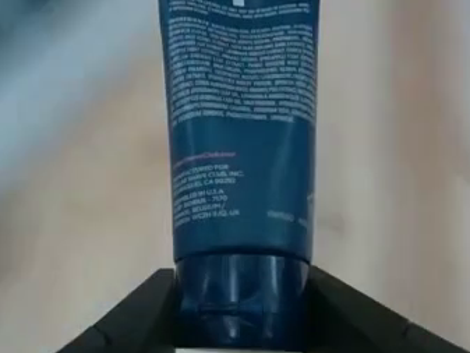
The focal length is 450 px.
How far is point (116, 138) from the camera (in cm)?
23.9
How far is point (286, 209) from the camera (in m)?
0.095
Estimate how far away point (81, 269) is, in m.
0.214
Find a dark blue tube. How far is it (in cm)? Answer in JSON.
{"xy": [240, 20], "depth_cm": 10.5}
